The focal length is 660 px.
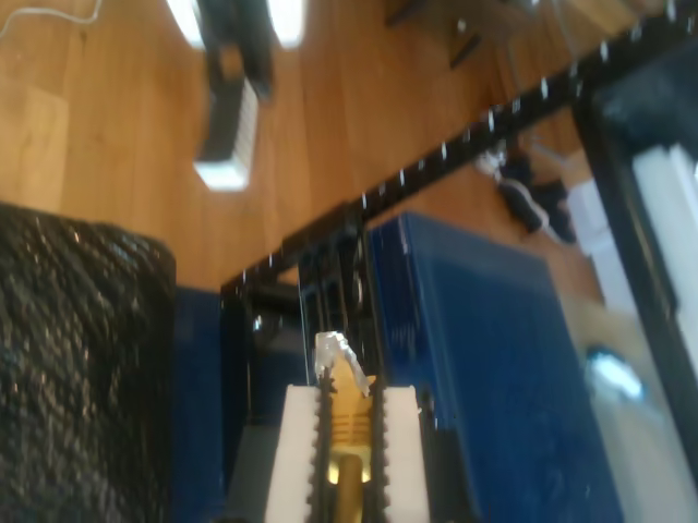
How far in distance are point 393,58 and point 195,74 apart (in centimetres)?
115.1

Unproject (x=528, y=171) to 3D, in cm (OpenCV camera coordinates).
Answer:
(83.1, -42.3, 323.0)

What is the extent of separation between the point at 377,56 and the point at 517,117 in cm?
248.8

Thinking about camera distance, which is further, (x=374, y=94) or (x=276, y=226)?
(x=374, y=94)

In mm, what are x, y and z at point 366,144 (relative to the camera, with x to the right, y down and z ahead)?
(38, -436, 2528)

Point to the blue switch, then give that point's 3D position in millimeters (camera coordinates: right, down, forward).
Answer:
[480, 360], at (95, 78, 513)

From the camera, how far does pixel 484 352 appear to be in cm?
52.2

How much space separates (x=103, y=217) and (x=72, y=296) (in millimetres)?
1159

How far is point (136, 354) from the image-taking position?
0.557 metres

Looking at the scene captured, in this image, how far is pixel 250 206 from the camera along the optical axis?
1978 millimetres

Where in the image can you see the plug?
(337, 353)

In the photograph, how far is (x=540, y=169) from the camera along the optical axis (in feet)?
10.957

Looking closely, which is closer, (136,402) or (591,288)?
(136,402)

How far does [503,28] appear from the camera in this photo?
3193mm

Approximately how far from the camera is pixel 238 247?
74.19 inches

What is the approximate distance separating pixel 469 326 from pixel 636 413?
1.199 ft

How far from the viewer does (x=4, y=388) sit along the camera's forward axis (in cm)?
47.5

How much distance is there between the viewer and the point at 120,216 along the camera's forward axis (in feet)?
5.407
